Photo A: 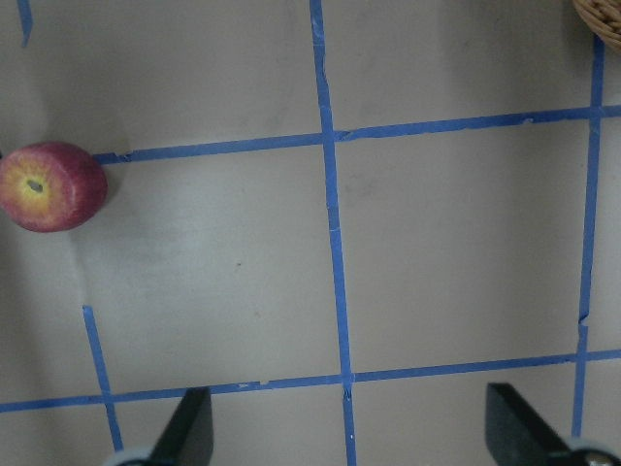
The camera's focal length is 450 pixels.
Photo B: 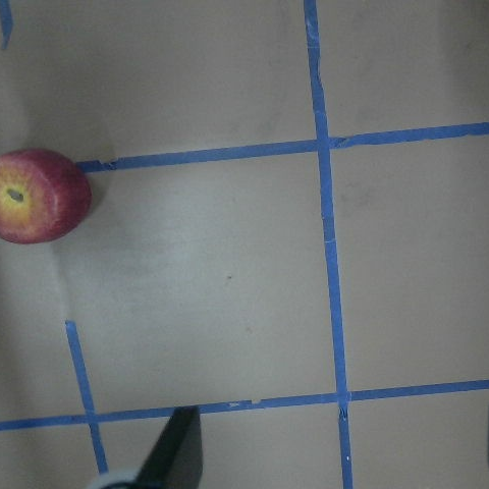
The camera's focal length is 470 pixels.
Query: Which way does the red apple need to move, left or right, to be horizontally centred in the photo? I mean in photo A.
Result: right
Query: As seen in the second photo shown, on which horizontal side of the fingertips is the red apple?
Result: left
